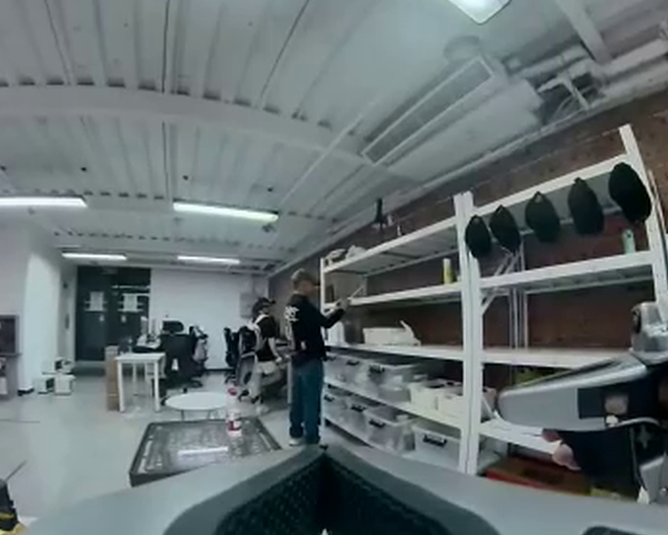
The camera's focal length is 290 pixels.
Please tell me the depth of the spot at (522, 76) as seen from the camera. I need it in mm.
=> It's roughly 1549 mm from the lens.
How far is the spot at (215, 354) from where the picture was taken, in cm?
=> 556.6 cm, roughly.
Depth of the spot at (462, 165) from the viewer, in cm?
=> It's 246.9 cm away.
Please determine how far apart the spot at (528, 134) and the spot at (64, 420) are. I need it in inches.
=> Around 217.6 in.
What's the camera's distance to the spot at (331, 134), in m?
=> Looks like 2.520 m.
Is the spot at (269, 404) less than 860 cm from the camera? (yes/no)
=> yes
